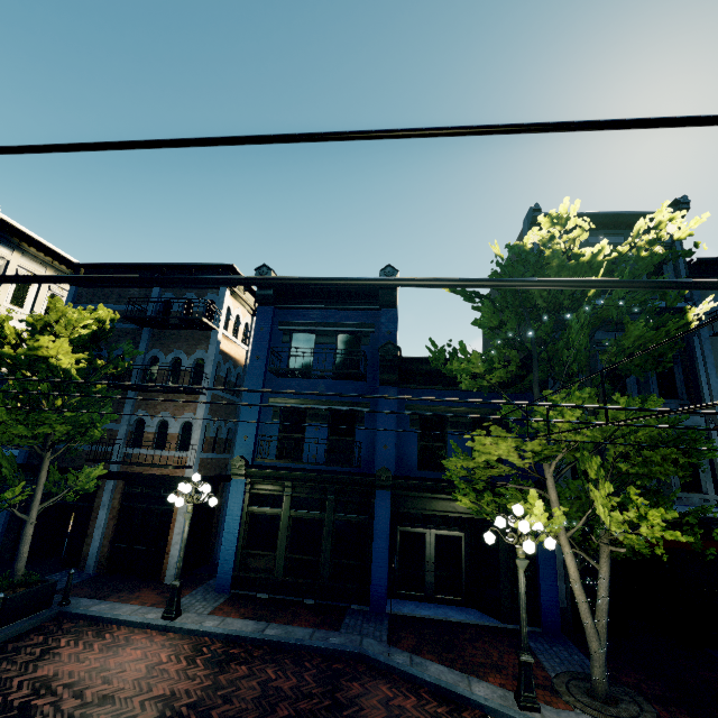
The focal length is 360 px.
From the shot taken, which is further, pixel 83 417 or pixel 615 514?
pixel 83 417

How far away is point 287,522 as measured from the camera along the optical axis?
12023 millimetres

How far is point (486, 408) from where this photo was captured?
12.2 m

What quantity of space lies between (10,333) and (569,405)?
11.9 meters

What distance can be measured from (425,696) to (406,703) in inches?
20.5

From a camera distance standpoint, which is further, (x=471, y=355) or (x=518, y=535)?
(x=471, y=355)

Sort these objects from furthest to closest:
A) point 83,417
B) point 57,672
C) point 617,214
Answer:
point 617,214 > point 83,417 > point 57,672

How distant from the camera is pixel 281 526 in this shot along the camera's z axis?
39.4 feet

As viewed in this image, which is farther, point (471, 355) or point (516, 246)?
point (516, 246)

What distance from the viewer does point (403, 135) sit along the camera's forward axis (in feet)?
3.92

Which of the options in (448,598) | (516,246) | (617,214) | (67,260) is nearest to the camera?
(516,246)

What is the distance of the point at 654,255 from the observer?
9.12 metres

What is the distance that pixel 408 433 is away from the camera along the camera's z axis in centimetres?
1253

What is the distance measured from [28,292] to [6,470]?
1237cm

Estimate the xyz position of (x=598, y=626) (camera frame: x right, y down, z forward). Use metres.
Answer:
(5.21, 5.82, 7.81)

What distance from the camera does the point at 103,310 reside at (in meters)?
10.1

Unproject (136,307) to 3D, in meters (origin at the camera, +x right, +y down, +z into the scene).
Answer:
(-8.96, -2.05, 14.44)

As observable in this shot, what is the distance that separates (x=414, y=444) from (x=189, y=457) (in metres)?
8.19

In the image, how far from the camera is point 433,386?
12.7m

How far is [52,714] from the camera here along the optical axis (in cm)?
619

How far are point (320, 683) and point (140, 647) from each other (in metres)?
4.37

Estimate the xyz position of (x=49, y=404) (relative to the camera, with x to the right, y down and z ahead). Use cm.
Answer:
(-771, 113, 895)

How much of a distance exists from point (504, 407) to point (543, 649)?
628cm
